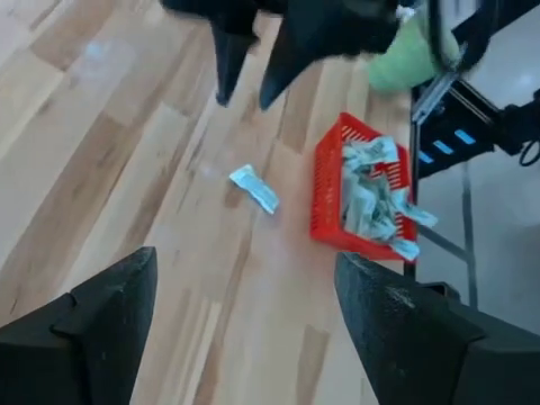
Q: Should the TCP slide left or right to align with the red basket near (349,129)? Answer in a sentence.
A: To bring the tool in line with the red basket near (349,129), nudge it right.
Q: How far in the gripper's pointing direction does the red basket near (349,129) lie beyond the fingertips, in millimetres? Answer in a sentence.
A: The forward offset of the red basket near (349,129) from the gripper's fingertips along the gripper's pointing direction is 342 mm.
